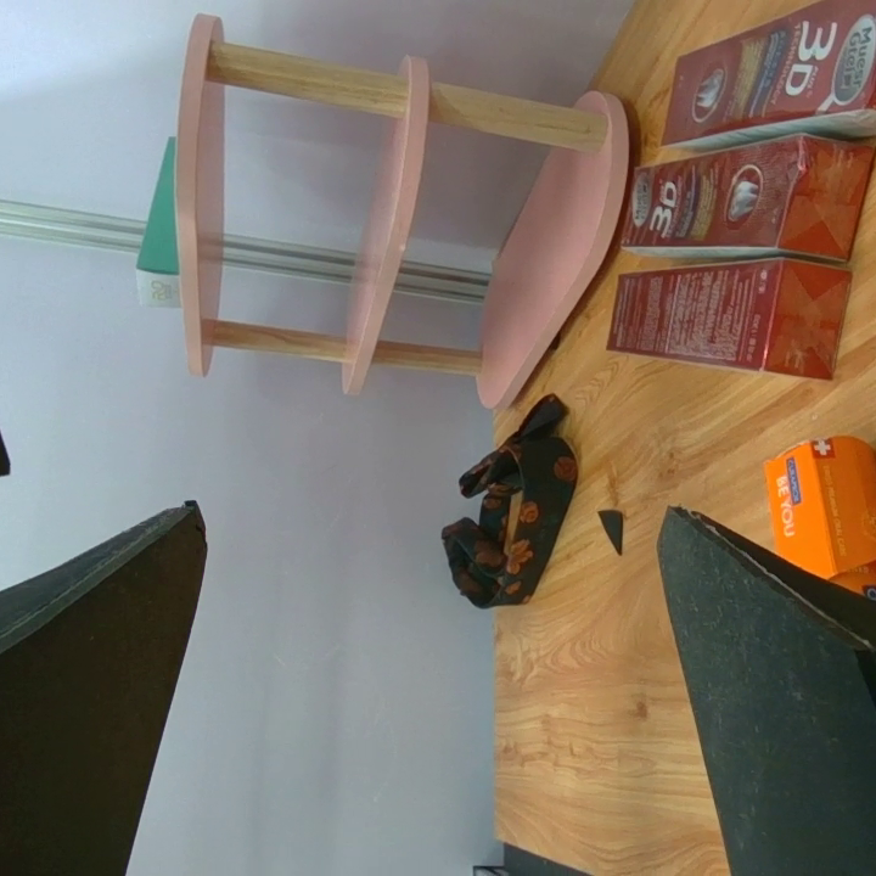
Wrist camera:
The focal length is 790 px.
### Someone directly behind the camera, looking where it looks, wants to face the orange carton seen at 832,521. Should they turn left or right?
Right.

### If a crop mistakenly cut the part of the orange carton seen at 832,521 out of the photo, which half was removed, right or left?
Right.

